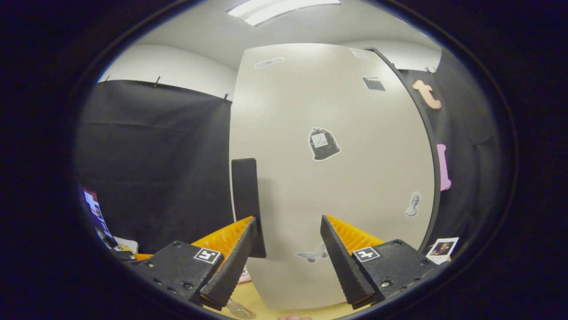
[request] does the camera sit more than 200 mm from the surface at (226, 239)
(1) Yes (2) No
[reply] 2
[request] Estimate how far the surface at (256, 255) lies from the surface at (226, 239) in the physical scene.
(1) 74 mm (2) 104 mm
[reply] 2
[request] Tell me the distance between the camera and the surface at (198, 198).
(1) 450 mm (2) 836 mm (3) 242 mm
[reply] 1
[request] how far apart the surface at (198, 198) and the surface at (188, 242)
(1) 429 mm (2) 1687 mm (3) 851 mm (4) 216 mm
[reply] 4
[request] Is the surface at (256, 255) nearer the camera than the surface at (188, 242) is?
(1) No (2) Yes
[reply] 2
[request] Could you estimate how far the surface at (164, 184) is from the camera?
(1) 94 mm (2) 785 mm (3) 190 mm (4) 387 mm
[reply] 4
